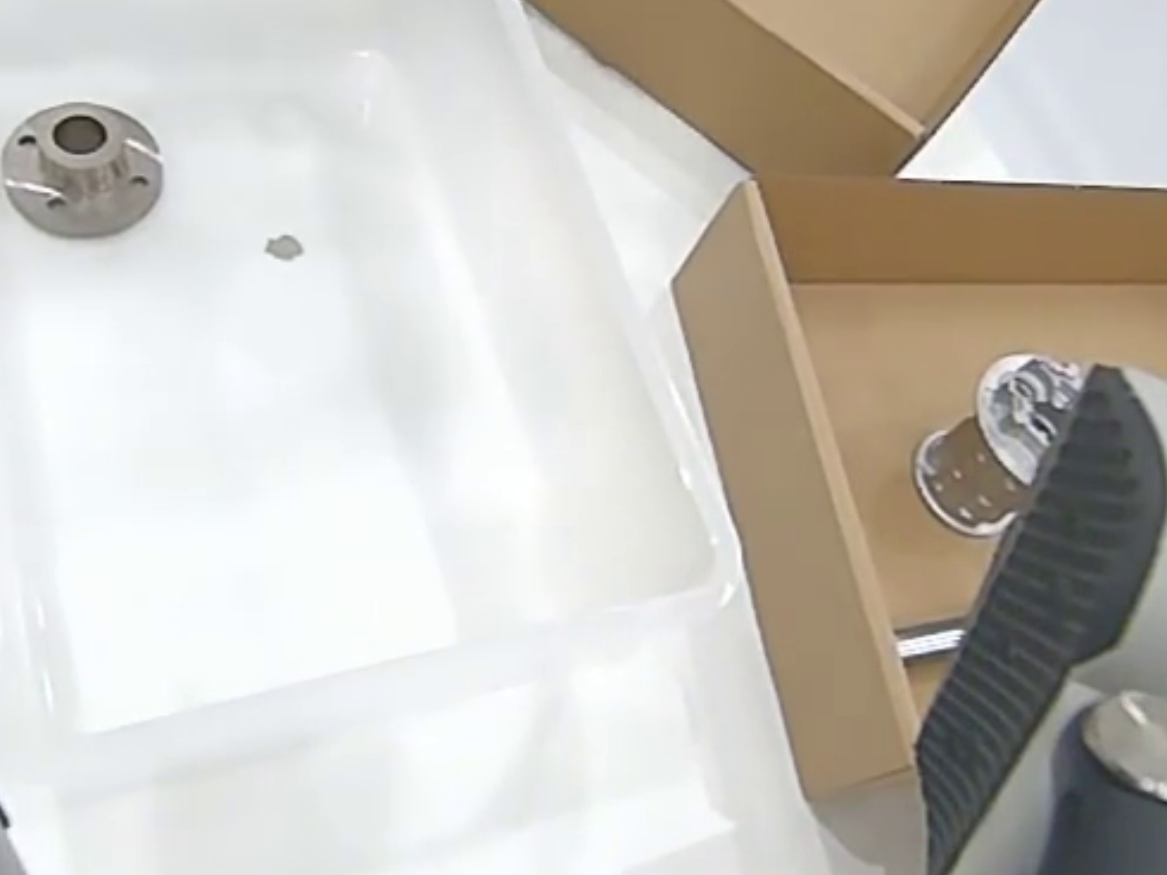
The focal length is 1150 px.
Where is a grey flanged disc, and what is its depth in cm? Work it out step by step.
Pixel: (84, 179)
Opposite edges: (80, 103), (80, 238)
Apparent size = 238 - 103 = 135 px
Real size ~ 4.9 cm
Depth = focal length * real size / apparent size = 1150 * 4.9 / 135 = 41.7 cm
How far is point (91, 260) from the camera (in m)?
0.39
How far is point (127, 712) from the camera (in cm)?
32.3
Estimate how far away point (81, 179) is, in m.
0.39
